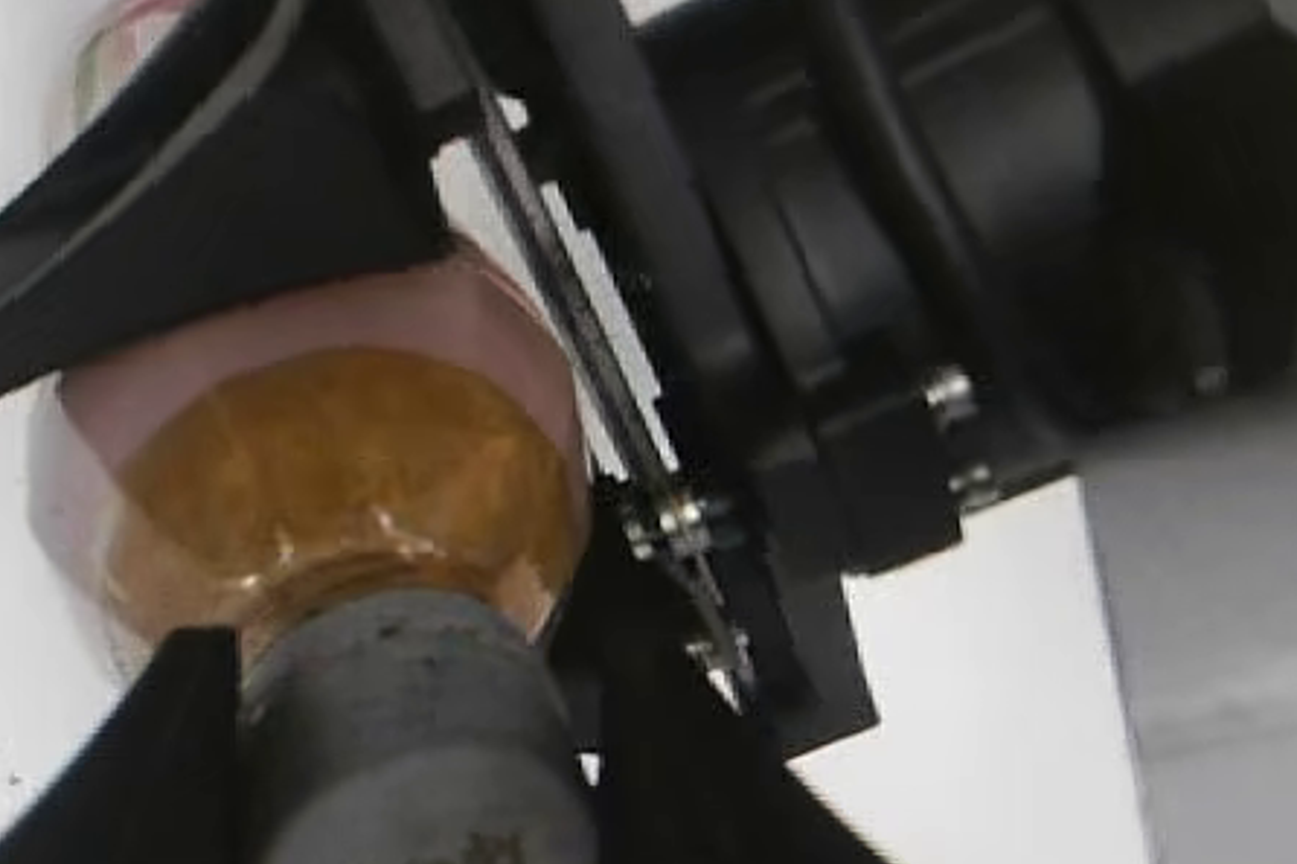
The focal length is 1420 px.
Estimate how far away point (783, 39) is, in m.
0.13
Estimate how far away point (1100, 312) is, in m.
0.13
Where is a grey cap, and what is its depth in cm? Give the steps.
Pixel: (417, 795)
Endpoints: (244, 808), (587, 793)
Size in the image = √((587 − 244)² + (808 − 793)²) = 343 px
True size ≈ 2.6 cm
Distance from the camera = focal length × true size / size in the image = 1420 × 2.6 / 343 = 10.8 cm
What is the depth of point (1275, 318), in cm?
11.4
